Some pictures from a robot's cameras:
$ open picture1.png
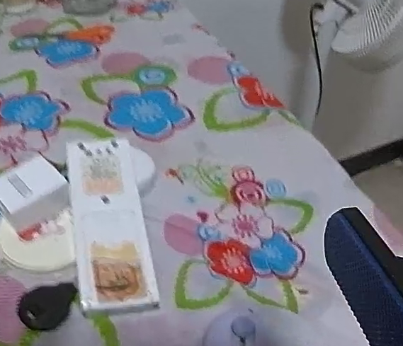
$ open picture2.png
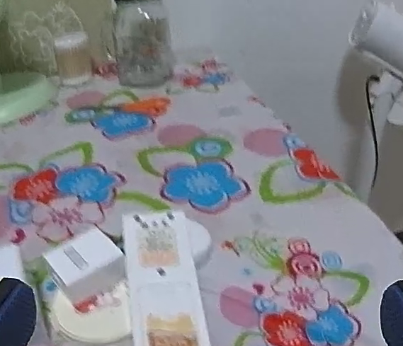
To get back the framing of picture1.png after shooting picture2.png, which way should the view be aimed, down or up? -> Down.
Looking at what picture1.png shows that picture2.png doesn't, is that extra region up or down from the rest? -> Down.
